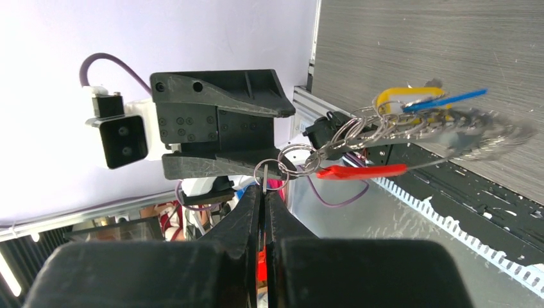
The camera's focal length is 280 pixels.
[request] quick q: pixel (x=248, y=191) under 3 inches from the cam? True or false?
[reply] false
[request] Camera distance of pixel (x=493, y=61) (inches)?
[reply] That's 15.9 inches.
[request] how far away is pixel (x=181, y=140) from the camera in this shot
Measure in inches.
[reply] 9.4 inches, roughly.
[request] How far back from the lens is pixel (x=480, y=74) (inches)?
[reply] I'd say 16.5 inches.
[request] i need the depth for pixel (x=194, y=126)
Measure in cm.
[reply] 23.7 centimetres or so.
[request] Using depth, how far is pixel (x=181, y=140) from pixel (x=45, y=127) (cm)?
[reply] About 61.1 centimetres apart.
